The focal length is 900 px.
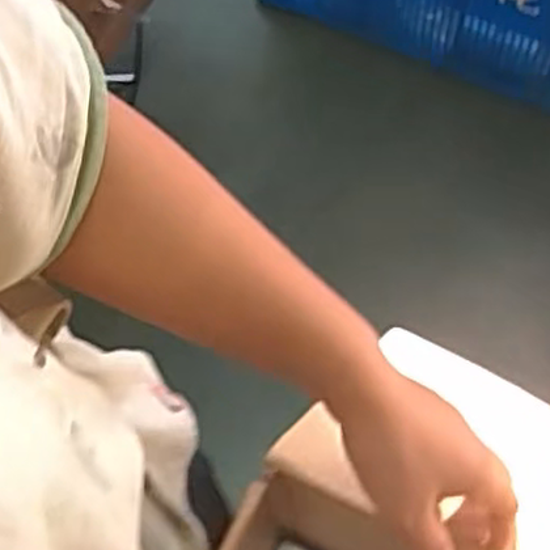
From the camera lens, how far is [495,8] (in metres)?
1.339

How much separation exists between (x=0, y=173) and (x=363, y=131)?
129.2 cm

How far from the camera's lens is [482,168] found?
1.449 metres

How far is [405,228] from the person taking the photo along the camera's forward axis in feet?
4.839

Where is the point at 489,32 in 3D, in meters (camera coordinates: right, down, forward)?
(0.338, -0.383, 1.380)

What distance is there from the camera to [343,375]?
1.314 feet

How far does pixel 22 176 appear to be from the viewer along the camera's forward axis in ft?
0.950

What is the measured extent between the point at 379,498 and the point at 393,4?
3.785ft

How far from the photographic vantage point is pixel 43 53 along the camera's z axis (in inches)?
11.95

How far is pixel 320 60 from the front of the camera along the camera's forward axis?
1.564m

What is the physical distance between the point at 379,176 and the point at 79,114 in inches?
47.85

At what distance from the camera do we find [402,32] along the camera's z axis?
57.78 inches

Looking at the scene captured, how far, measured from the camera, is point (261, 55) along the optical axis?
159.4 centimetres

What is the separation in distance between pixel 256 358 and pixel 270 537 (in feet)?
0.849

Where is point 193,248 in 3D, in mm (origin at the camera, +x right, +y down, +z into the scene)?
(-34, -12, 378)

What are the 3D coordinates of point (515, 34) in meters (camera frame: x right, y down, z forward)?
(0.376, -0.375, 1.364)

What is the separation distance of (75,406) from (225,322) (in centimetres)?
8.5

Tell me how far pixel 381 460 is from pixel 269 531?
0.760 feet
